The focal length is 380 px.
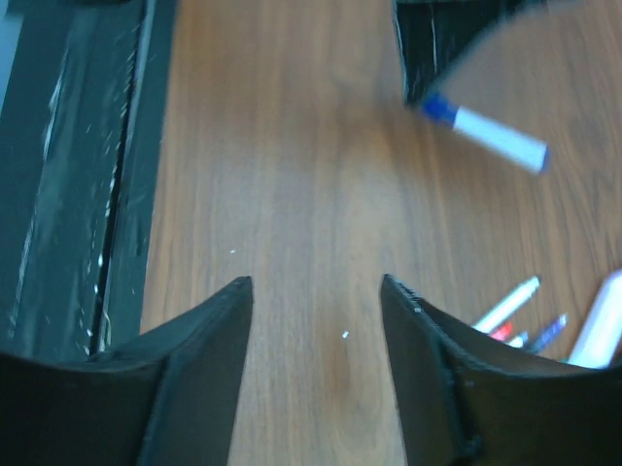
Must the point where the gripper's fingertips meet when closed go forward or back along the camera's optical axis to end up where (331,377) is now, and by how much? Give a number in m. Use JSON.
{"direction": "forward", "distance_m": 0.137}

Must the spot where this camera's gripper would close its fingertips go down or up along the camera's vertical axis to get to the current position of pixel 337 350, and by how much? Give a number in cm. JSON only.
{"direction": "down", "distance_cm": 6.7}

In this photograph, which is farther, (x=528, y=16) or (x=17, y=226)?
(x=528, y=16)

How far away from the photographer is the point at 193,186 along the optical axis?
32.5 cm

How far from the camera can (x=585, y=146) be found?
32.4cm

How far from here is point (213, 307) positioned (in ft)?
0.353

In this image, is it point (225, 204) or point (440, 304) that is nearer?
point (440, 304)

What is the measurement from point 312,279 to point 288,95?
6.57 inches

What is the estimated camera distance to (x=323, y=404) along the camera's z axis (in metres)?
0.282

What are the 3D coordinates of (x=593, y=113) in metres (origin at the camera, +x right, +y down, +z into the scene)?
(0.240, -0.110, 0.331)

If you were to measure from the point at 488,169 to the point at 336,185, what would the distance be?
0.129m

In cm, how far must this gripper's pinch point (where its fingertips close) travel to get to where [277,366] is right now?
16.3

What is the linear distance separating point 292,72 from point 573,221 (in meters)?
0.274

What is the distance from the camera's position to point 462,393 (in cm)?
6.6

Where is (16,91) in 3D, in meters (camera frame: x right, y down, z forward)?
(-0.275, -0.134, 0.344)

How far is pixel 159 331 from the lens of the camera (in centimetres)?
9.1

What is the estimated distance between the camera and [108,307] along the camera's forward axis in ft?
0.995

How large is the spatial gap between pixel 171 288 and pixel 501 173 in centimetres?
28.8

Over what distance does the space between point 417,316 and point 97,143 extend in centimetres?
33.8

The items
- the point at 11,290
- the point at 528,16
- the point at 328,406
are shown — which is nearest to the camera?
the point at 328,406

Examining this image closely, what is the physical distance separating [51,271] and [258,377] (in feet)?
0.618

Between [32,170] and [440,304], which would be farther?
[32,170]

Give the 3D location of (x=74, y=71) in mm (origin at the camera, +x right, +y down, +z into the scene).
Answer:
(-226, -155, 350)

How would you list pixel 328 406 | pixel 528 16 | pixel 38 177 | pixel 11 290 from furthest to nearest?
1. pixel 528 16
2. pixel 38 177
3. pixel 11 290
4. pixel 328 406

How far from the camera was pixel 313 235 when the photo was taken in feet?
1.024

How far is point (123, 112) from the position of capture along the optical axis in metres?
0.343

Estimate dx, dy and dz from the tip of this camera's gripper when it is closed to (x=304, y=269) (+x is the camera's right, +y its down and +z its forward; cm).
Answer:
(-1.0, 0.6, 15.6)
